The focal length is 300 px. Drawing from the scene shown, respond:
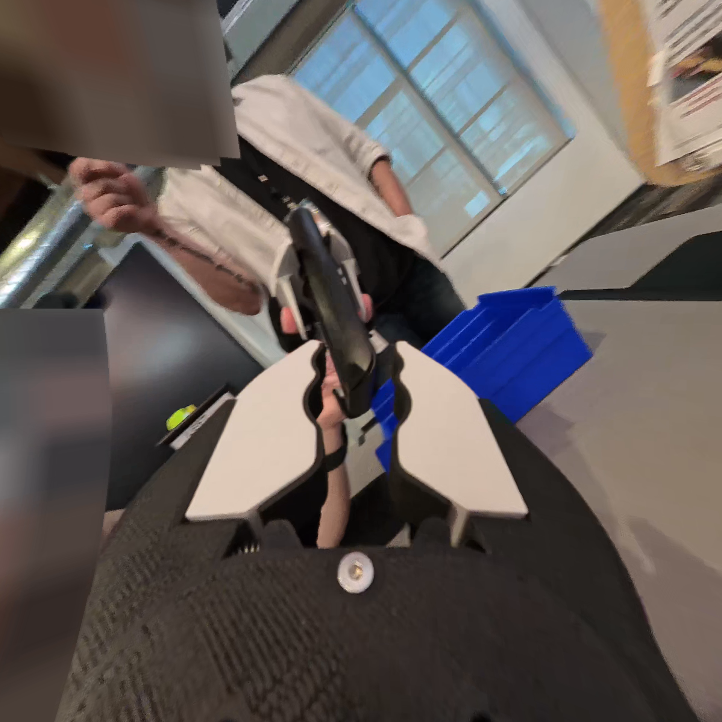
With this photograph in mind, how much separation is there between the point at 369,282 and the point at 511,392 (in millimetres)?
443

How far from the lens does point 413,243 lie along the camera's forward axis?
666 millimetres

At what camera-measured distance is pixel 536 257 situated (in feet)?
9.127

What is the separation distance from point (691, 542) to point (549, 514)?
0.695 feet

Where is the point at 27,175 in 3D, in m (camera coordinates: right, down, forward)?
(-2.483, -1.385, 2.256)

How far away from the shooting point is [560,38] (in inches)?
93.09

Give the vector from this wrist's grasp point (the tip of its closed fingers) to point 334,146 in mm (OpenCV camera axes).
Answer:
(-57, -468, 524)

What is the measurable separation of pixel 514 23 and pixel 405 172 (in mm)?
1336

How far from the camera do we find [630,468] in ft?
0.776

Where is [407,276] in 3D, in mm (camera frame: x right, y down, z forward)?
(113, -207, 741)

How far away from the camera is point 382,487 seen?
0.455 meters

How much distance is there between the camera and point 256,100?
599mm

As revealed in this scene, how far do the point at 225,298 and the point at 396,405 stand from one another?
2.104ft

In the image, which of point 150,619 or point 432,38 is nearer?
point 150,619

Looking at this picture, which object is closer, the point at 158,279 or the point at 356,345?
the point at 356,345

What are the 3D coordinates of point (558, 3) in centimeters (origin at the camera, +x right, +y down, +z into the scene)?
(143.7, -259.9, 220.2)

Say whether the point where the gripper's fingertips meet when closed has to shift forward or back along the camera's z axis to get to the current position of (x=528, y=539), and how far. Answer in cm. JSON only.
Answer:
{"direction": "back", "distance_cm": 8.7}

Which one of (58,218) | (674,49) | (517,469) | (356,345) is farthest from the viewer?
(58,218)

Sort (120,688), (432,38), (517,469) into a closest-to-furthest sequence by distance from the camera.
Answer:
(120,688)
(517,469)
(432,38)

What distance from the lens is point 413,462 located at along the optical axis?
74mm

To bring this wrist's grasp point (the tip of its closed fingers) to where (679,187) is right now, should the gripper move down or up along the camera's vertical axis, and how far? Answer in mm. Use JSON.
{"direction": "up", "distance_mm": 1219}

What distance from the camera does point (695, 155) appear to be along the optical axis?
9.10 inches

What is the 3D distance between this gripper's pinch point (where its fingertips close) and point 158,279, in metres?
1.605

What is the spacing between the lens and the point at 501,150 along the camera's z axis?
8.805ft

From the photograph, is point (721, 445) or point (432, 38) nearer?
point (721, 445)

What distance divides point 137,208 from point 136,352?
1306mm

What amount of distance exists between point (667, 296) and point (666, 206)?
2658 mm
